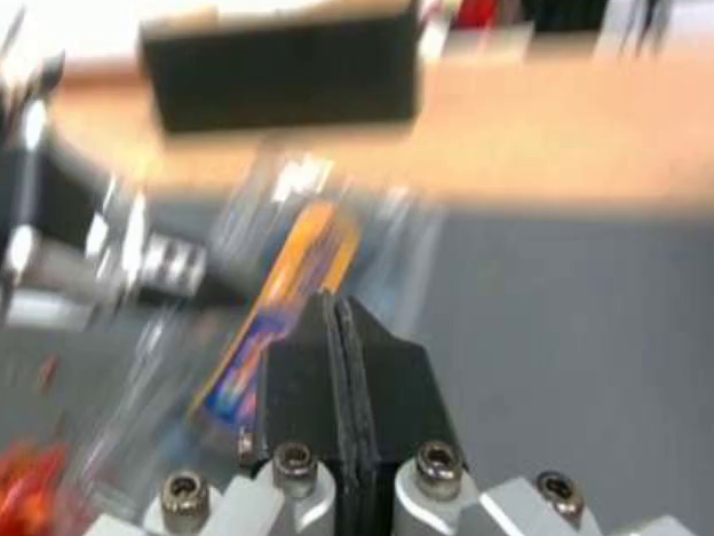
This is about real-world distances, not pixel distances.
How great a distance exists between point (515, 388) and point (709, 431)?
0.073 meters

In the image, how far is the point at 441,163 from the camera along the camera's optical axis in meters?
0.417

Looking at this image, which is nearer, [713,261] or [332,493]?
[332,493]

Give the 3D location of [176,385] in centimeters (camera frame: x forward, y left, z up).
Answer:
(27.3, 9.2, -4.5)

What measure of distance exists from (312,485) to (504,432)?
174 mm

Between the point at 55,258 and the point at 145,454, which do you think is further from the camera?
the point at 145,454

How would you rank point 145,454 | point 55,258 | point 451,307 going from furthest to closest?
point 451,307, point 145,454, point 55,258

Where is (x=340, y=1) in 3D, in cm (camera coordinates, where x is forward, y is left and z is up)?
(42.1, 1.4, 14.7)

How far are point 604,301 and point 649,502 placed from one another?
9.7cm

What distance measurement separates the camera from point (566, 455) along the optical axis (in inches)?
9.16

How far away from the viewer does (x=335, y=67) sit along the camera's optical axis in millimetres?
434

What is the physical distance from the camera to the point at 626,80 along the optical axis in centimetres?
49.1

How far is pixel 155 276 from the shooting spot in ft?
0.705

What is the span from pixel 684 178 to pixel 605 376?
6.54 inches

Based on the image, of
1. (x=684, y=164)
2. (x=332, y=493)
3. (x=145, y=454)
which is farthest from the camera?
(x=684, y=164)

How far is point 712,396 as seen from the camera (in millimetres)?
251

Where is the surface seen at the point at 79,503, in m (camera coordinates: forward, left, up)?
(0.219, 0.117, -0.075)

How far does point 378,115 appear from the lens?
0.451m

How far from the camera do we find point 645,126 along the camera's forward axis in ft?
1.407

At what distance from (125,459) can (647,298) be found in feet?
0.856

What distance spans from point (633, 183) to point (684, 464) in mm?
183

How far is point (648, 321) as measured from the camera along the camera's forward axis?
286 mm

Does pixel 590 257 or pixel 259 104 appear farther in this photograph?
pixel 259 104
